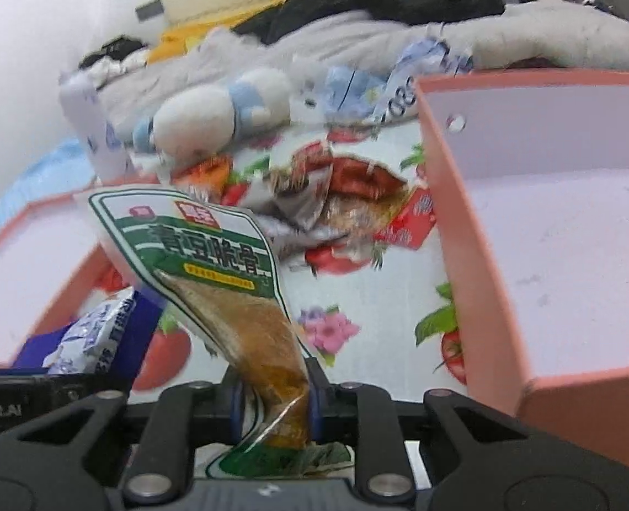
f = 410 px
the depth at the surface at x=379, y=308, in inches? Just the number.
Answer: 12.0
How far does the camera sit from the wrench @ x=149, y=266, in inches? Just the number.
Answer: wrench not found
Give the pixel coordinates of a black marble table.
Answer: not visible
Need the farther of the pink box @ x=596, y=237 and the surface at x=70, y=60 from the camera.
Answer: surface at x=70, y=60
How far back from the lens is the surface at x=421, y=219, in inches? Just the number.
Answer: 15.0
